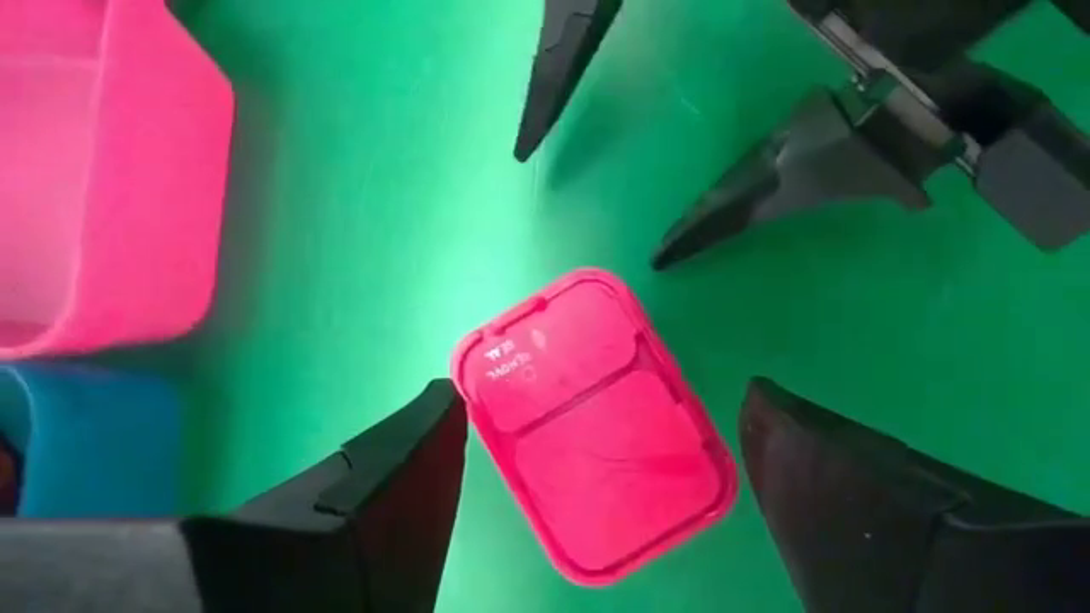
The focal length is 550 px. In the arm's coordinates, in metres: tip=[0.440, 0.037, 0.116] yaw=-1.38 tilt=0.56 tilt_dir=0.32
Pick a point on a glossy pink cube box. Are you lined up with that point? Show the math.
Glossy pink cube box: pixel (603, 443)
Going straight down, the gripper lands at: (600, 409)
Gap right in the image ≈ 0.000 m
Gap up in the image ≈ -0.008 m
Image right, in the arm's axes = (cos(yaw), sin(yaw)) = (cos(-1.38), sin(-1.38)) = (0.190, -0.982)
Image up, in the arm's axes = (-sin(yaw), cos(yaw)) = (0.982, 0.190)
Move = gap right × image right + gap up × image up = 0.000 × (0.190, -0.982) + (-0.008) × (0.982, 0.190) = (-0.008, -0.002) m
Goal = tip + move = (0.440, 0.037) + (-0.008, -0.002) = (0.432, 0.035) m
Length of the move = √((-0.008)² + (-0.002)²) = 0.008 m
Lined up (within 0.02 m)? 0.008 < 0.02, so yes
